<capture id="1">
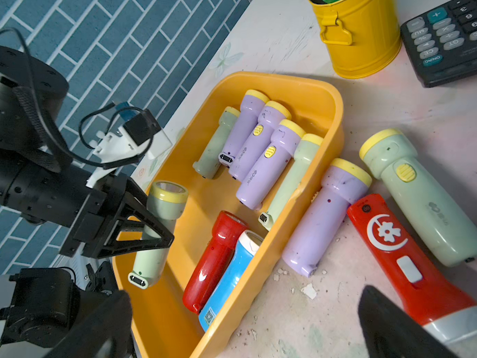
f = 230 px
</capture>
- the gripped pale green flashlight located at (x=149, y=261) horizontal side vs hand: left
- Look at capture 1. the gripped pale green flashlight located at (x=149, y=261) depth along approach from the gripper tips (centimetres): 13
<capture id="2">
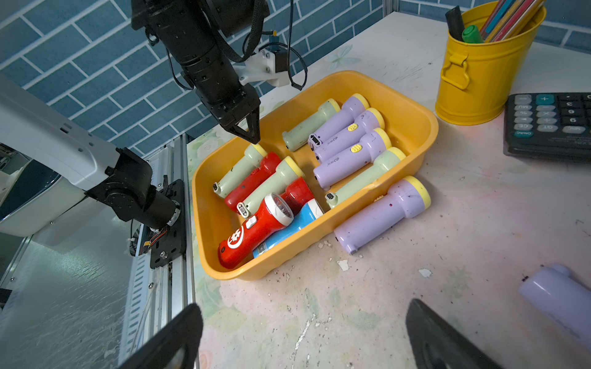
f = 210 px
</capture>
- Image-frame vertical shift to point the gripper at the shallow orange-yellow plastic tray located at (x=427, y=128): up
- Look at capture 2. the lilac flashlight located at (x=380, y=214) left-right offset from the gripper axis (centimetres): 10 to the right
